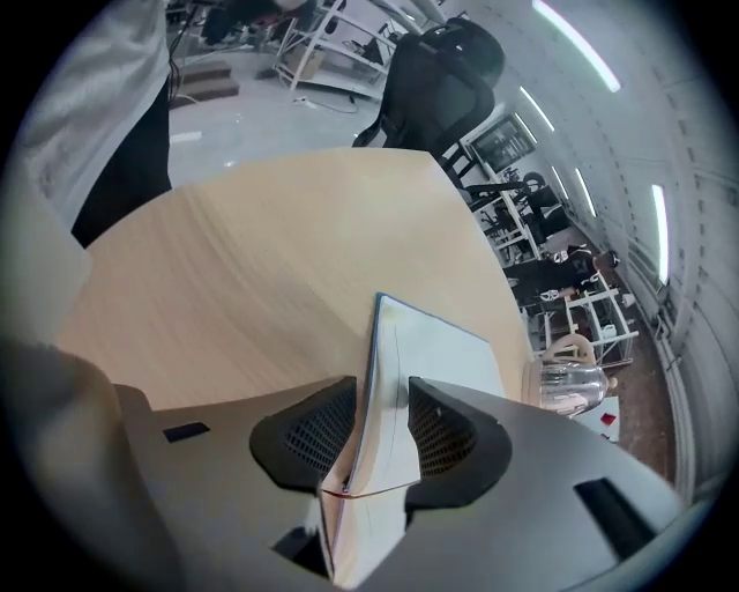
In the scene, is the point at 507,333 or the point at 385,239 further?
the point at 507,333

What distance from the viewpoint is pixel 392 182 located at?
196 millimetres

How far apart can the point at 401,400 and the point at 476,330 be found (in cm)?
15.6

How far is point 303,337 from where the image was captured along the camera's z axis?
9.8 centimetres

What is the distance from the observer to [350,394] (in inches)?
3.85

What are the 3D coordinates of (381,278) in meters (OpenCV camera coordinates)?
(0.004, -0.015, 0.145)

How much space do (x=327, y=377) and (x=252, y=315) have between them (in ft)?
0.188

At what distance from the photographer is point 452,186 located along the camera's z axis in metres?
0.325

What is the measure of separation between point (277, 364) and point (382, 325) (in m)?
0.077

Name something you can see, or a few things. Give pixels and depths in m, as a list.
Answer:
- notebook (432, 346): 0.156 m

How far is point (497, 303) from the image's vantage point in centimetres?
29.4

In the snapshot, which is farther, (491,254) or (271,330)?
(491,254)

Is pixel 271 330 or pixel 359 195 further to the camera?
pixel 359 195

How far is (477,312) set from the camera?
0.234m

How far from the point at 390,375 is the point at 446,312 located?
0.331ft

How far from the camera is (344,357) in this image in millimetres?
109

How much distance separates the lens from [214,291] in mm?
75

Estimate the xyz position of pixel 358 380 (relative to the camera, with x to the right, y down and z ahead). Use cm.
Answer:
(-1.2, 5.8, 11.0)
